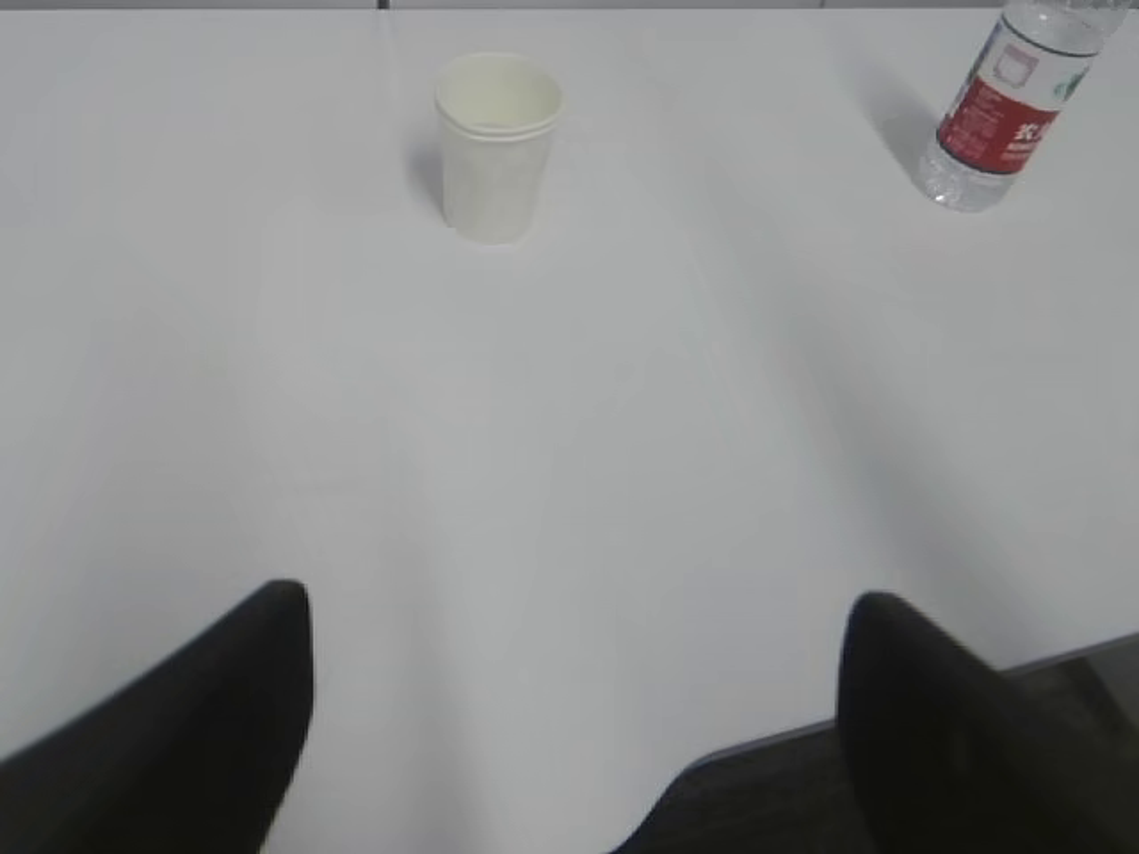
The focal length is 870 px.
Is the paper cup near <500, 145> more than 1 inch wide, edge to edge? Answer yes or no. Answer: yes
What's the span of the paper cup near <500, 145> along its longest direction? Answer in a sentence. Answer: The overall length of the paper cup near <500, 145> works out to 4.0 inches.
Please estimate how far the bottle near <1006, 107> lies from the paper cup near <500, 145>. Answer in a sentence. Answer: As the crow flies, the bottle near <1006, 107> to the paper cup near <500, 145> is 11.9 inches.
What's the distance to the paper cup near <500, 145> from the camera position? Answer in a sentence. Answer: The camera sees the paper cup near <500, 145> at a depth of 17.3 inches.
